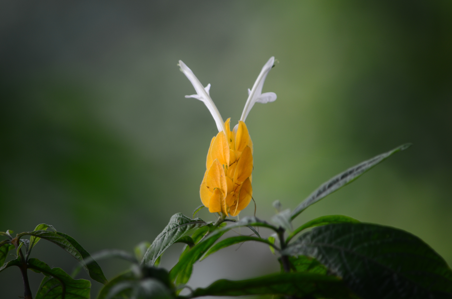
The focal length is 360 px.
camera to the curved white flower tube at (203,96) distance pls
8.2 in

